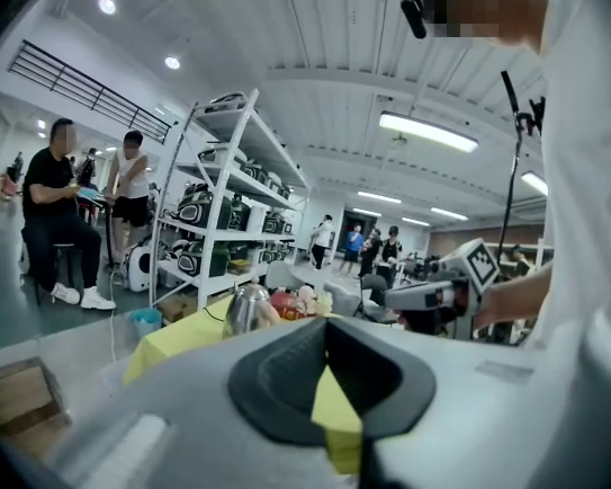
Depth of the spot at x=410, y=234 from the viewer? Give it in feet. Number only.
15
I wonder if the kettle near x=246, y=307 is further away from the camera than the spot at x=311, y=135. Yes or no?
No
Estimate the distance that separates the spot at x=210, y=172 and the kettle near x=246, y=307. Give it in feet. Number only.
4
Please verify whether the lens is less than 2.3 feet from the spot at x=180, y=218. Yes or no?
No
